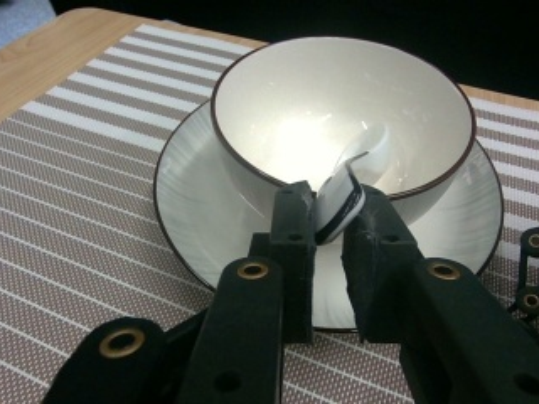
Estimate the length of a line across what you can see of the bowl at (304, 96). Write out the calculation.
True size ≈ 10.7 cm
Edge pixels: (215, 122), (474, 134)
Size in the image = √((474 − 215)² + (134 − 122)²) = 259 px
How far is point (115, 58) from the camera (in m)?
0.318
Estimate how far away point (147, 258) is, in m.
0.192
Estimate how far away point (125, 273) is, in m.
0.186
